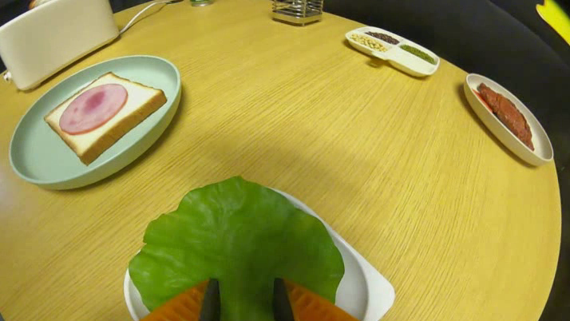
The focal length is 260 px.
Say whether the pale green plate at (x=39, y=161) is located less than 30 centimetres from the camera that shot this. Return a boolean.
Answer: True
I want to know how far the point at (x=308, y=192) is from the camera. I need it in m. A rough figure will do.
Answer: 0.20 metres
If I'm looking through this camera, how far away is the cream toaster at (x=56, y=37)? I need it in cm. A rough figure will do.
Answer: 24 centimetres
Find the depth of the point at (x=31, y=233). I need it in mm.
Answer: 135 millimetres
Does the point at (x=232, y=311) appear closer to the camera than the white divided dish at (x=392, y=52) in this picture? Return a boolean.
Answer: True
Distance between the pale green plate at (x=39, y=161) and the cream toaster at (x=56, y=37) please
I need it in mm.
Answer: 271 millimetres
